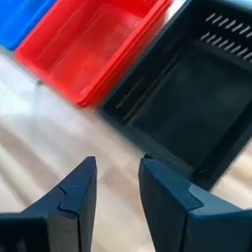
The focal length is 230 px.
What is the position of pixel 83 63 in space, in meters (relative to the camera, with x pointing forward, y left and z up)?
(0.303, 0.059, 0.084)

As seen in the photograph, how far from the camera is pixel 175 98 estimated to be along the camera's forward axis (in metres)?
0.254

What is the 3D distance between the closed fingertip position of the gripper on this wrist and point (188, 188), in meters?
0.041

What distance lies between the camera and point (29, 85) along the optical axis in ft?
1.647

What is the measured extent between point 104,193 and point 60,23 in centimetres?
27.8

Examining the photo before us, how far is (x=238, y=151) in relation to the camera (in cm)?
18.6

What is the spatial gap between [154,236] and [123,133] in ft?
0.402

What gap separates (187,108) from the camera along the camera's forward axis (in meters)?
0.250

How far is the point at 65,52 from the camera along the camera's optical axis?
30.8cm

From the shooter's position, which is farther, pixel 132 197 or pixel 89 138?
pixel 89 138

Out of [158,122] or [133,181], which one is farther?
[133,181]

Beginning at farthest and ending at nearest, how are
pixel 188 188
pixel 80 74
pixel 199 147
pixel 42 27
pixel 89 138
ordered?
pixel 89 138 → pixel 80 74 → pixel 42 27 → pixel 199 147 → pixel 188 188

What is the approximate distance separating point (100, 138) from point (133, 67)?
0.237 m

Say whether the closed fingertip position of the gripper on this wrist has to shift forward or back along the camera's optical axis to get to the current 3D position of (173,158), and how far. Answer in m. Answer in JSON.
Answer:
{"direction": "forward", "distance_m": 0.126}

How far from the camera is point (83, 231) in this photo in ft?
0.207

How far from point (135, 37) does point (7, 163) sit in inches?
15.06

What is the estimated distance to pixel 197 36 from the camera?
0.259 m

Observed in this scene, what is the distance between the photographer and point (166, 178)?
0.272 ft

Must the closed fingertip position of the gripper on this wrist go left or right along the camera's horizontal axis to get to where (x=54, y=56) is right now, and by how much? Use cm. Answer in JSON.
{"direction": "left", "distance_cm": 9.3}

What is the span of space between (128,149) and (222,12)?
253mm

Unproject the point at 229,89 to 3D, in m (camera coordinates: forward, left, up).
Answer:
(0.247, -0.105, 0.037)

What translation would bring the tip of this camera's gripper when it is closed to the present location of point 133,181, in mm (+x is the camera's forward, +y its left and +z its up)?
(282, -16, -76)

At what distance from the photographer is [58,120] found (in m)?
0.457

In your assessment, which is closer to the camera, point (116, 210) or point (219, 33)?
point (219, 33)

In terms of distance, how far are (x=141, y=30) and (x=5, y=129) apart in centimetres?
39.6

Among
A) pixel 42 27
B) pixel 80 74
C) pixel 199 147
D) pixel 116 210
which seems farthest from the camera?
pixel 116 210

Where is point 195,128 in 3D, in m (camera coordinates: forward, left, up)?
(0.243, -0.070, -0.003)
